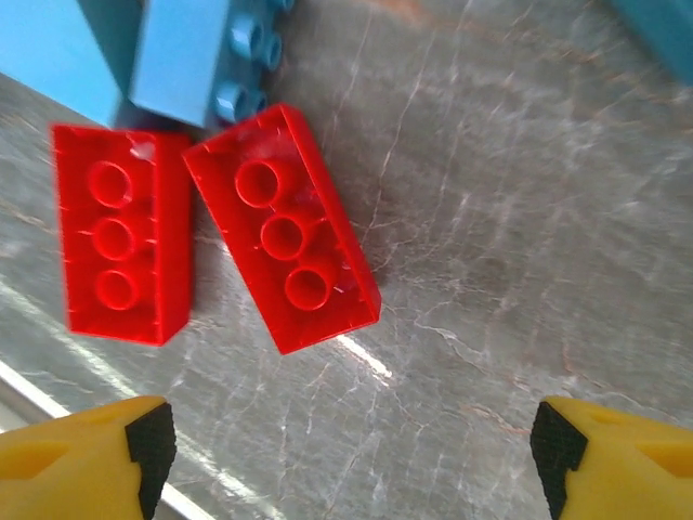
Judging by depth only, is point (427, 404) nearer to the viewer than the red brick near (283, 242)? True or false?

False.

